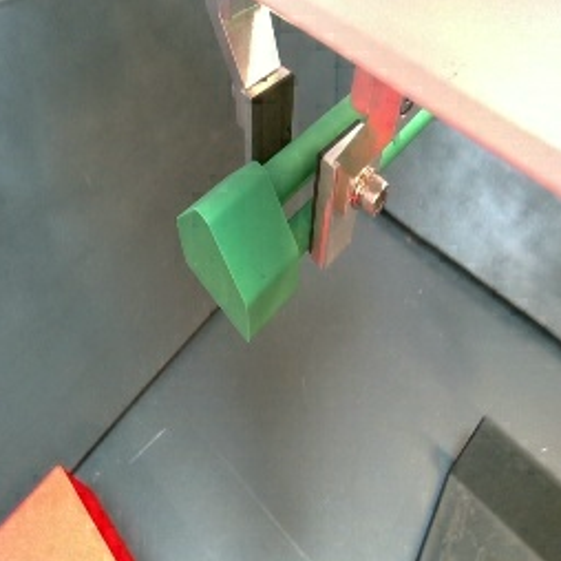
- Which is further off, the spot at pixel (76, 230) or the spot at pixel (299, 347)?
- The spot at pixel (299, 347).
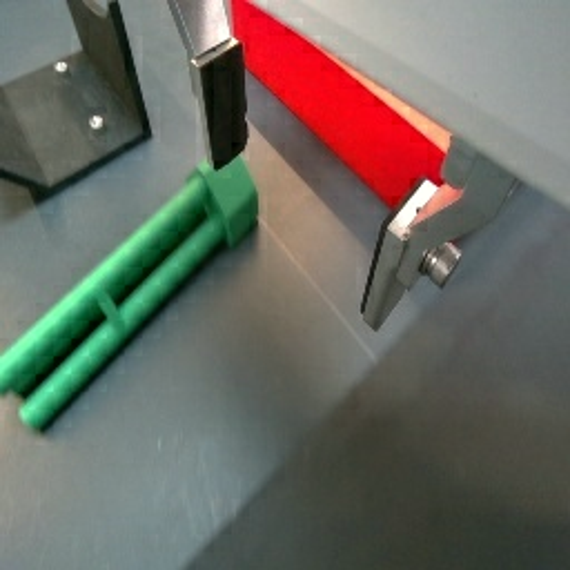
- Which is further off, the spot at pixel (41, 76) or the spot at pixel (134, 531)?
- The spot at pixel (41, 76).
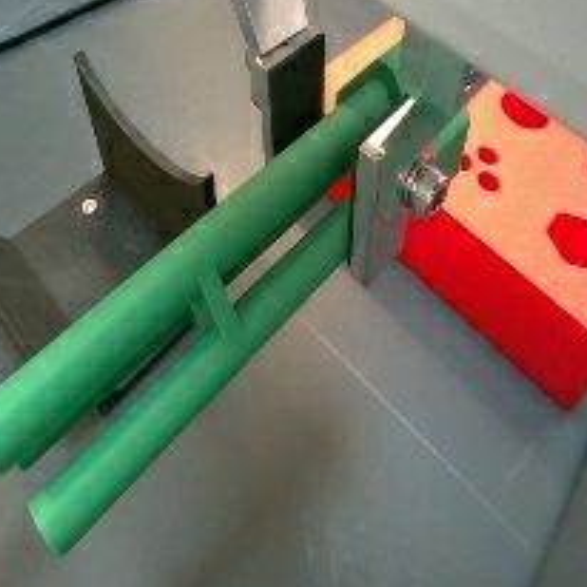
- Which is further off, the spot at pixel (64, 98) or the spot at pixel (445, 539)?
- The spot at pixel (64, 98).
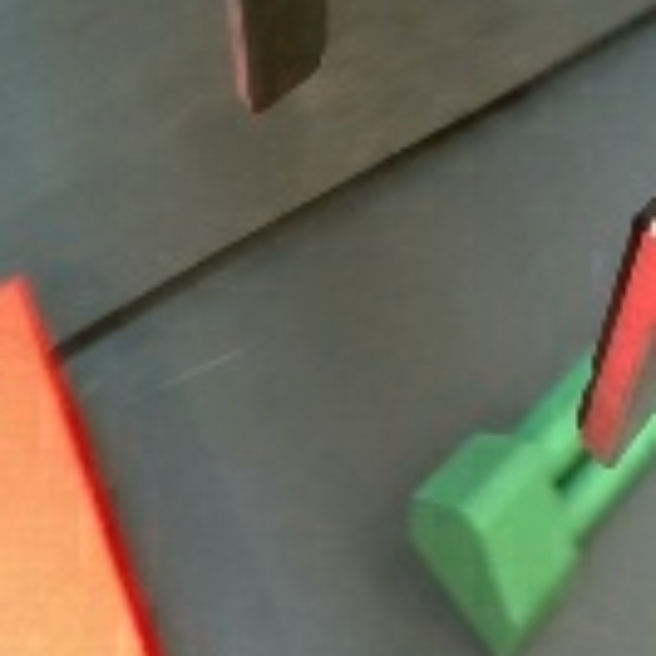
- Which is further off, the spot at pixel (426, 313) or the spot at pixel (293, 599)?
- The spot at pixel (426, 313).
